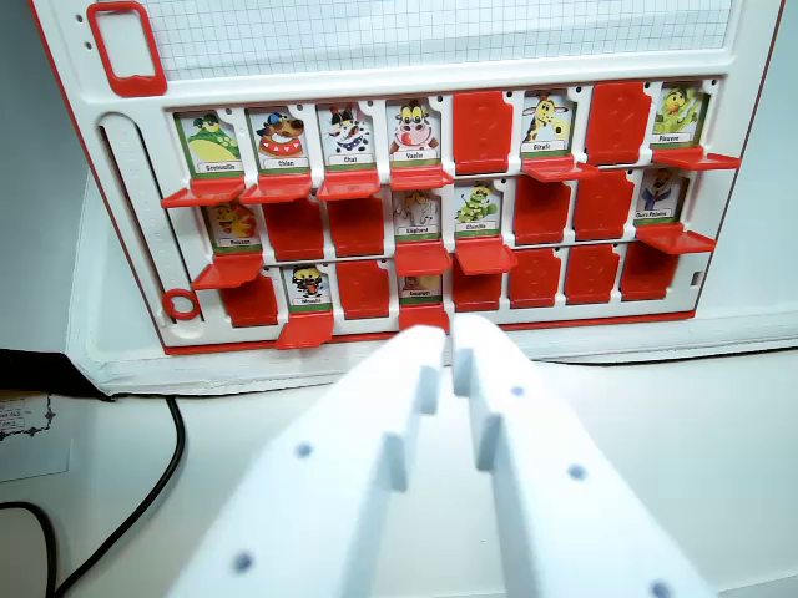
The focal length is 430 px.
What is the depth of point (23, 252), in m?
0.232
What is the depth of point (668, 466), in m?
0.252
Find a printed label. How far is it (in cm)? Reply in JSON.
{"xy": [208, 142], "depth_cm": 20.5}
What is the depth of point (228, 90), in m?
0.192
